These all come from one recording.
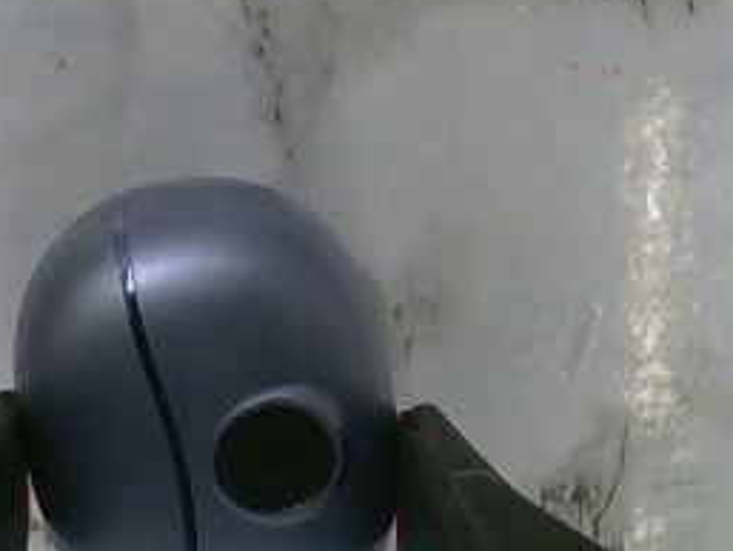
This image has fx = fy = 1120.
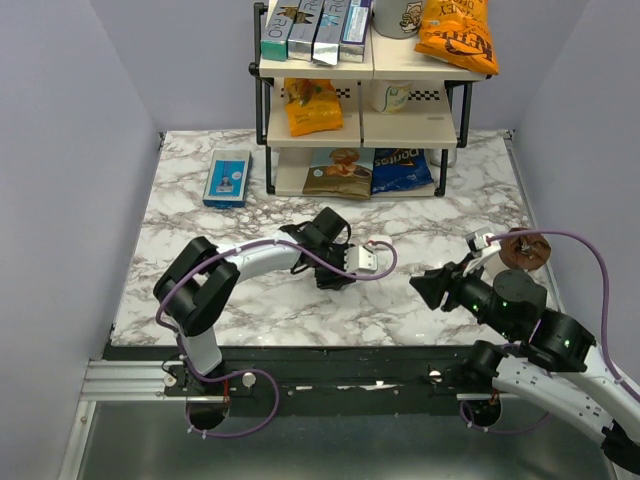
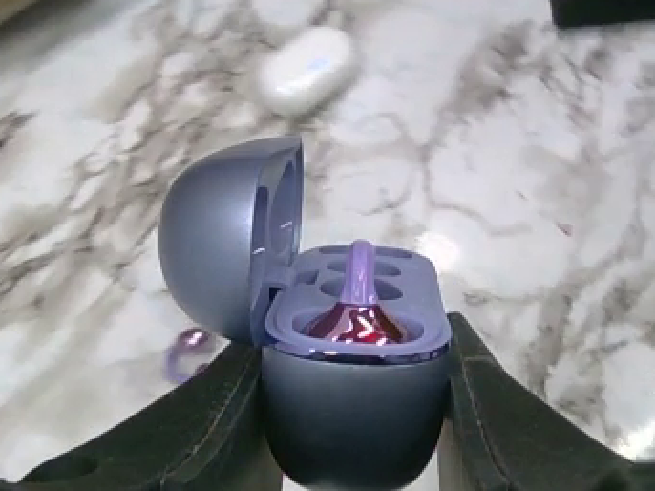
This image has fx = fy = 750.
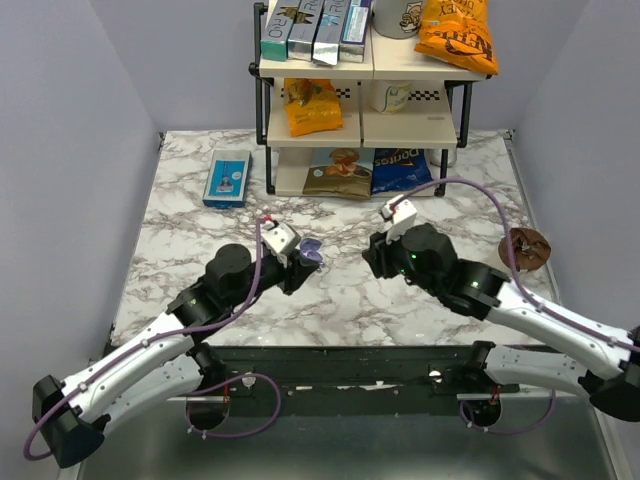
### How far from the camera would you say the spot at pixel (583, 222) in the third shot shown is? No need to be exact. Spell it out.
sixteen inches

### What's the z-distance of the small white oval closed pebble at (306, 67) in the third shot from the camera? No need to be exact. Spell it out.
seventeen inches

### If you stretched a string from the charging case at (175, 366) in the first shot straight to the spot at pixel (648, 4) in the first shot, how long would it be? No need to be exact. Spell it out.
three inches

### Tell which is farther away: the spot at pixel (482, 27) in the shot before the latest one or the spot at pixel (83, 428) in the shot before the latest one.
the spot at pixel (482, 27) in the shot before the latest one

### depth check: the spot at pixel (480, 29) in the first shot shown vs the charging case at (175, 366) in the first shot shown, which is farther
the spot at pixel (480, 29) in the first shot shown

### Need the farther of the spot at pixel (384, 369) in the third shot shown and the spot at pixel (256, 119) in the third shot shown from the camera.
the spot at pixel (256, 119) in the third shot shown

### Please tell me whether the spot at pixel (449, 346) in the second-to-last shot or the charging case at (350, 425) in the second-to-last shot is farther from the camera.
the spot at pixel (449, 346) in the second-to-last shot

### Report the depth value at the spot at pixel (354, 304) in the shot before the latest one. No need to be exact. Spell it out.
five inches

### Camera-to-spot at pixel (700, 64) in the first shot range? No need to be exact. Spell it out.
six inches

